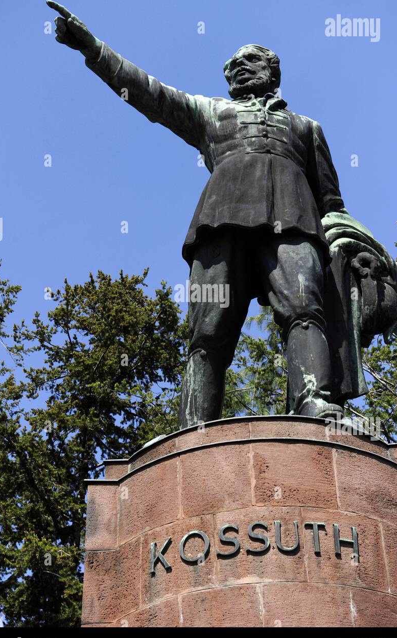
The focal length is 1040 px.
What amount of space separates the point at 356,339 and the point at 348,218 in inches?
40.5

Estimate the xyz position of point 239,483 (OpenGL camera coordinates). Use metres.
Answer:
(0.22, -0.88, -5.58)

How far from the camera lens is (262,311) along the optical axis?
22261 millimetres

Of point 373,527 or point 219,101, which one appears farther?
point 219,101

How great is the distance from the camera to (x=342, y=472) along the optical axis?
5.69m

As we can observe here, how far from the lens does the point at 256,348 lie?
20.5m

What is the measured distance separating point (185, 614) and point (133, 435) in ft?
47.1

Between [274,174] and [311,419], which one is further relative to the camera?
[274,174]

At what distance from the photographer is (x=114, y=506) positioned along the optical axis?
6.05 metres

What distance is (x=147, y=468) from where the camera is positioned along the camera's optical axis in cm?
596

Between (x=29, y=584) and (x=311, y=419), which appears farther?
(x=29, y=584)

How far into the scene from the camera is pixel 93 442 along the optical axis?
63.5ft

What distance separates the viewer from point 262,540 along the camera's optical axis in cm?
535

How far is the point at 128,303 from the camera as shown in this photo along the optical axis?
21067 millimetres

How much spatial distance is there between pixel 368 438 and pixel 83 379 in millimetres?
14101

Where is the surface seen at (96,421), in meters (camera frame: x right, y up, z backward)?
(-1.84, -1.86, -18.93)

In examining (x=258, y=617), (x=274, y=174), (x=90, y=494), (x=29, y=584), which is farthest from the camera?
(x=29, y=584)

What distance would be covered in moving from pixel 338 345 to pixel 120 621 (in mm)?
2513

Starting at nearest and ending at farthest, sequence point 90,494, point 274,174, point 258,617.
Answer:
point 258,617 < point 90,494 < point 274,174

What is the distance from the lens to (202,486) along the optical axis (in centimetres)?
565

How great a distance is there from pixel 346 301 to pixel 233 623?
2.87 m

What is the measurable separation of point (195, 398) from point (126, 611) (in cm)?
161

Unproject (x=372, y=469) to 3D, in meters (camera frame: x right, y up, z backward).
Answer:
(0.97, -0.84, -5.82)
